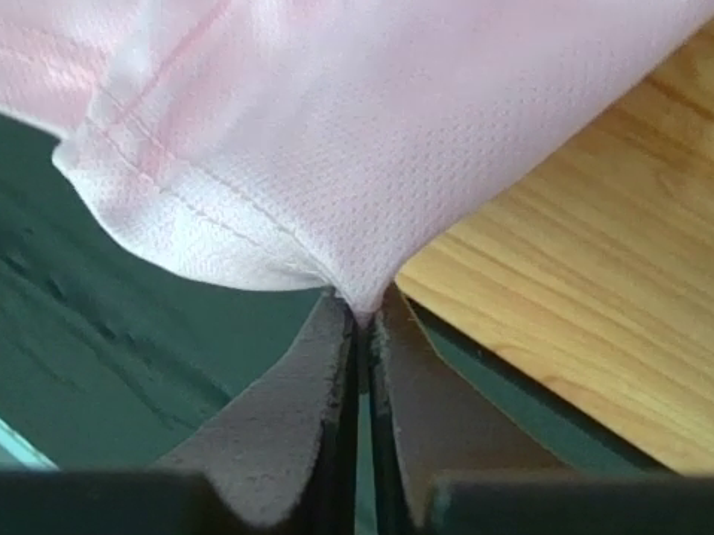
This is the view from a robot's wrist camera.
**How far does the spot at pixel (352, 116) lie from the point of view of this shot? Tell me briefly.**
152 millimetres from the camera.

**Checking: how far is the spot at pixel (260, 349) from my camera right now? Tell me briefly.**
Maybe 239 millimetres.

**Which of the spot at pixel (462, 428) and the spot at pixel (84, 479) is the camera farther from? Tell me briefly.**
I'd go with the spot at pixel (462, 428).

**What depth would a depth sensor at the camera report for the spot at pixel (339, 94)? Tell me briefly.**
The depth is 156 millimetres.

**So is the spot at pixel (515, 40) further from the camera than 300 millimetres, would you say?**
no

